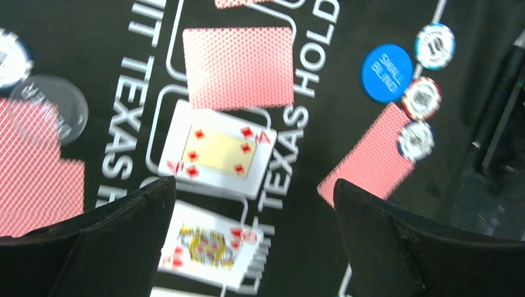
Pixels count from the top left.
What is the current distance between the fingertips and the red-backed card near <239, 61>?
114 mm

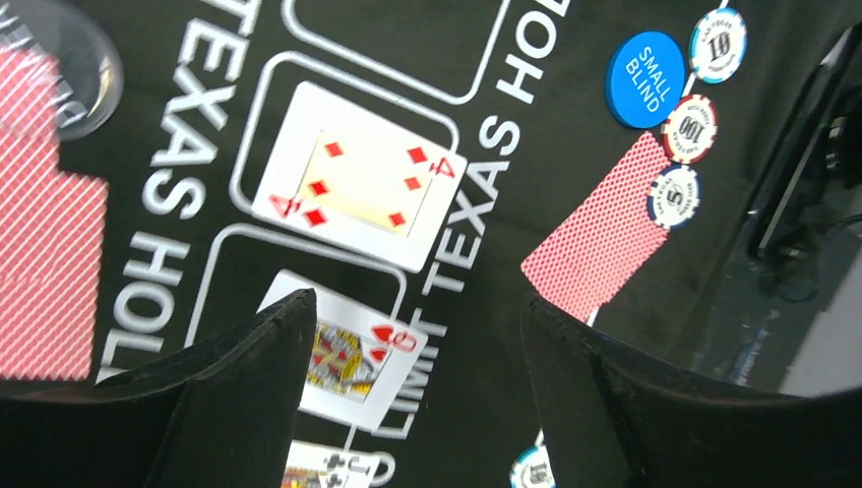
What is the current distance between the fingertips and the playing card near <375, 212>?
77 mm

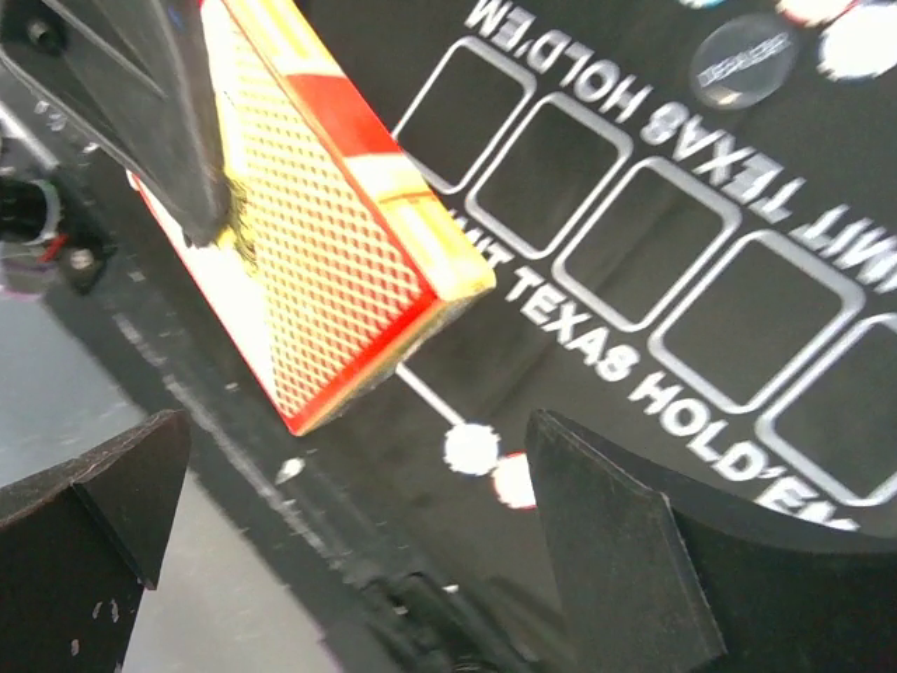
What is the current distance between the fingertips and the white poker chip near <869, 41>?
387 mm

